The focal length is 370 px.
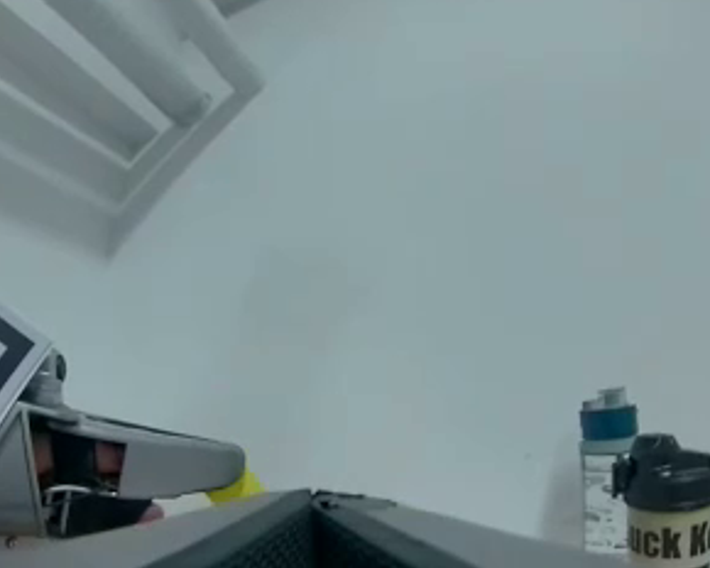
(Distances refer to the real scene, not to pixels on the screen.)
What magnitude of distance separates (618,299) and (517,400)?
0.750 ft

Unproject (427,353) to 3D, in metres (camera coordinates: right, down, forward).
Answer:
(0.121, 0.114, 0.602)

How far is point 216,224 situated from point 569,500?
0.888 metres

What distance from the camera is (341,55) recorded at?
0.899 m

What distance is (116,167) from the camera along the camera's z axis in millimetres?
1042

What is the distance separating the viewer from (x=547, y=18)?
0.744m

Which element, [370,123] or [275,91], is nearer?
[370,123]

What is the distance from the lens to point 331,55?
0.912m

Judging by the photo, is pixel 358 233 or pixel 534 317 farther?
pixel 358 233

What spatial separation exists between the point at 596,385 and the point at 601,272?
7.09 inches

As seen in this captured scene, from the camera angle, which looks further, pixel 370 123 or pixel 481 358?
pixel 370 123

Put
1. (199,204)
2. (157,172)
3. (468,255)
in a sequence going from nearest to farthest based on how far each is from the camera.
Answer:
(468,255)
(199,204)
(157,172)

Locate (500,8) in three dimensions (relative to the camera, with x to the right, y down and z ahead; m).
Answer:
(0.374, -0.684, 0.792)

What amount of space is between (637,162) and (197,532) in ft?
2.654

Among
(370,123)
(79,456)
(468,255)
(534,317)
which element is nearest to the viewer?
(79,456)

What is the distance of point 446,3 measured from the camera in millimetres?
849

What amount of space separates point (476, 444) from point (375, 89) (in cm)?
76.8

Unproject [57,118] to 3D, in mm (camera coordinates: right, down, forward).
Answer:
(-863, -512, 847)

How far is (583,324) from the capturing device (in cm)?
54.1

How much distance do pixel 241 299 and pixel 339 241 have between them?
241mm

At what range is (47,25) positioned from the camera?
67.0 centimetres

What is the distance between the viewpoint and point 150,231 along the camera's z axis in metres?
0.920

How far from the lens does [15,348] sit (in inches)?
4.54
